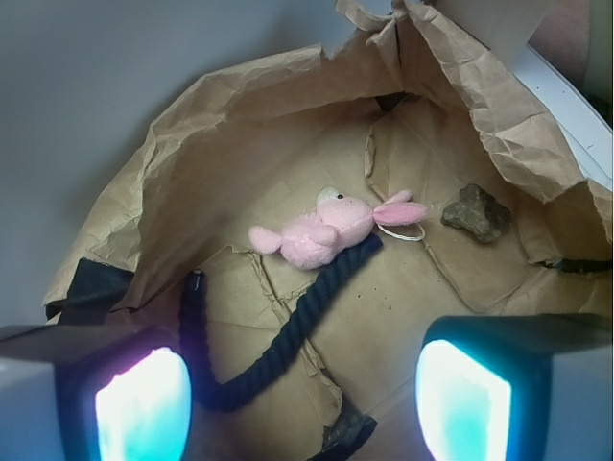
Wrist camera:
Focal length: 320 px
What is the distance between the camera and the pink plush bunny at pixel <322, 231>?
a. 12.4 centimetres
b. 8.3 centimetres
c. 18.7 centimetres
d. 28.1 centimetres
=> c.
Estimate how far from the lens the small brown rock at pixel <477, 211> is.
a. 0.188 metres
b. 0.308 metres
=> a.
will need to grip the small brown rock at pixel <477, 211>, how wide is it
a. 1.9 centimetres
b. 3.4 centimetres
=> b.
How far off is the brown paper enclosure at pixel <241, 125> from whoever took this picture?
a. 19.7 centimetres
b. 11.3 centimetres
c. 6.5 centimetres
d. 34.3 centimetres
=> a.
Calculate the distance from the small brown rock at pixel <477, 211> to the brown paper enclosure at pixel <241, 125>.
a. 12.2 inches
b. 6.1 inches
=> b.
